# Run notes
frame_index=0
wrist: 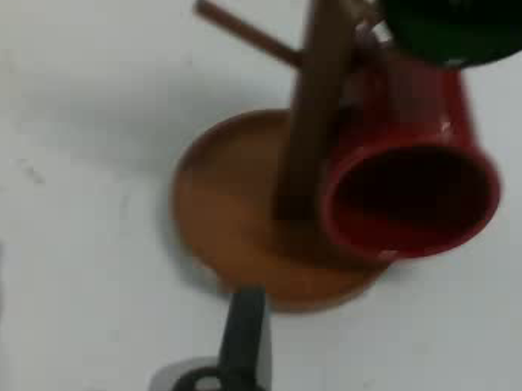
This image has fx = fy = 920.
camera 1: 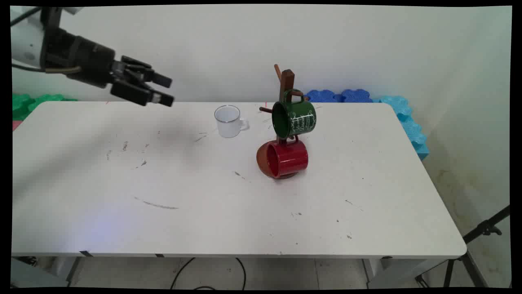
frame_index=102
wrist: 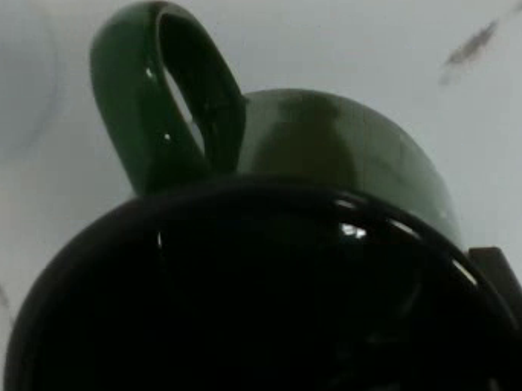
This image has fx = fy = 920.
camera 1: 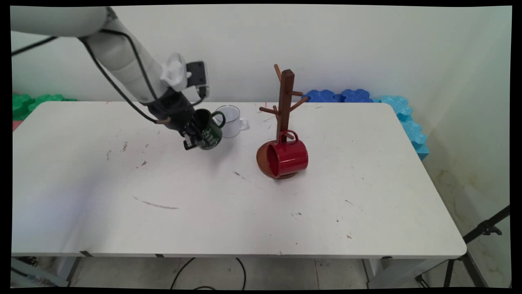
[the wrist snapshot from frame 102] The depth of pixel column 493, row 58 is 13in.
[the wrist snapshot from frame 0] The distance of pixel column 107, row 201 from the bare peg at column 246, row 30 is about 7in.
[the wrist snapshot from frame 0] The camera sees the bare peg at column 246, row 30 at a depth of 17in.
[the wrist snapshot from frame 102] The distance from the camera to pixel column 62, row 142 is 14in.
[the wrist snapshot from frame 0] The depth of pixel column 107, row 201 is 23in.
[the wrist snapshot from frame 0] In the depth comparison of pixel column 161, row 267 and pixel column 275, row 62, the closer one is pixel column 161, row 267.
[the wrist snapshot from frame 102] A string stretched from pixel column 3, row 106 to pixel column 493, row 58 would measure 7in.
